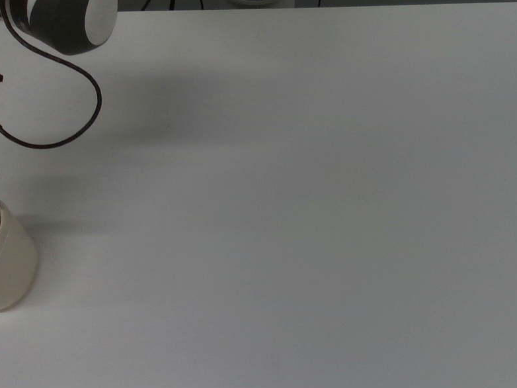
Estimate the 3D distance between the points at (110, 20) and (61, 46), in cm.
6.0
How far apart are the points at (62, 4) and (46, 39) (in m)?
0.05
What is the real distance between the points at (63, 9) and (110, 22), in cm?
5.8
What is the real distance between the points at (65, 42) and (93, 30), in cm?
3.3
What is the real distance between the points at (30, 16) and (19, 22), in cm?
2.5
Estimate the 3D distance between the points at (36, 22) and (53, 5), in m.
0.03
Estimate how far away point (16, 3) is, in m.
0.61
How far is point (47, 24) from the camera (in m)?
0.61
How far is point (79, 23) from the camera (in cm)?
61.6
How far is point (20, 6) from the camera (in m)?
0.61
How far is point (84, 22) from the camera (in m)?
0.62
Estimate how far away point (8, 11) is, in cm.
62.5
